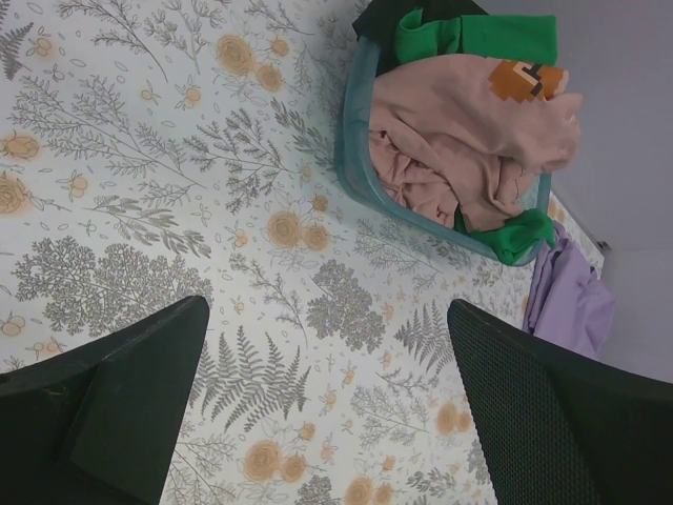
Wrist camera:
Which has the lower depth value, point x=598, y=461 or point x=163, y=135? point x=598, y=461
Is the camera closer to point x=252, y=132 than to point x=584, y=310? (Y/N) Y
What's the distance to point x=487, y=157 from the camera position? 50.0 cm
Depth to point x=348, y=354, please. 48.3 cm
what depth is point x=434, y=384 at 56.8 cm
